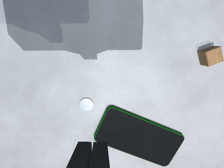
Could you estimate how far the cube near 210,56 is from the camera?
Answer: The depth of the cube near 210,56 is 0.221 m.
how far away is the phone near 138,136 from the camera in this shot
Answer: The phone near 138,136 appears at a camera distance of 0.267 m.
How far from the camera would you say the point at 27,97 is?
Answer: In camera coordinates, the point at 27,97 has a depth of 0.252 m.
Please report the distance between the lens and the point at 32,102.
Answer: From the lens, the point at 32,102 is about 0.255 m away.
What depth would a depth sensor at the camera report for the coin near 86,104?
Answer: In camera coordinates, the coin near 86,104 has a depth of 0.256 m.
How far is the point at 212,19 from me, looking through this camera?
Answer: The point at 212,19 lies at roughly 0.231 m from the camera.
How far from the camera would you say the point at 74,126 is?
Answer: Measured from the camera, the point at 74,126 is 0.268 m away.
